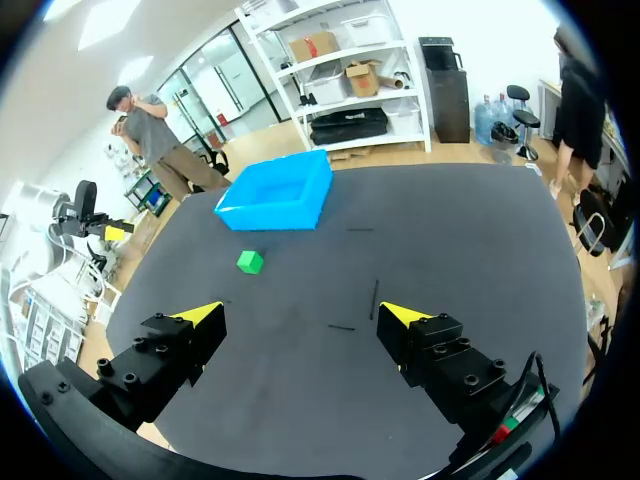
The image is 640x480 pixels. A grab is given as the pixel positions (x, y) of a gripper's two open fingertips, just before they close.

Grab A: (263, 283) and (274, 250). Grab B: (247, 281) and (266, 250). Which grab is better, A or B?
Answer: B

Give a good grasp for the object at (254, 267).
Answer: [[249, 281], [262, 250]]

